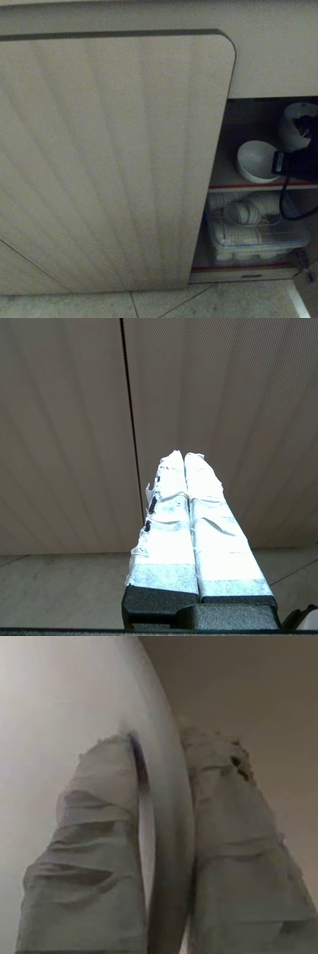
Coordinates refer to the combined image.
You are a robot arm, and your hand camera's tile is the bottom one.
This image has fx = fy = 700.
From the point at [2, 814], how far is the point at [274, 697]?
A. 35 mm
B. 18 mm
C. 9 mm
D. 69 mm

D

camera to the point at [18, 808] distance pls
A. 303 mm
B. 160 mm

B

camera to the point at [30, 675] distance pls
A. 314 mm
B. 145 mm
C. 1470 mm
D. 679 mm

B

What is the direct line distance between the point at [292, 723] and the point at [316, 768]?
A. 12 mm
B. 26 mm

A

Depth of the point at [274, 697] from the viewer?
A. 25 mm
B. 46 mm
C. 87 mm
D. 165 mm

D

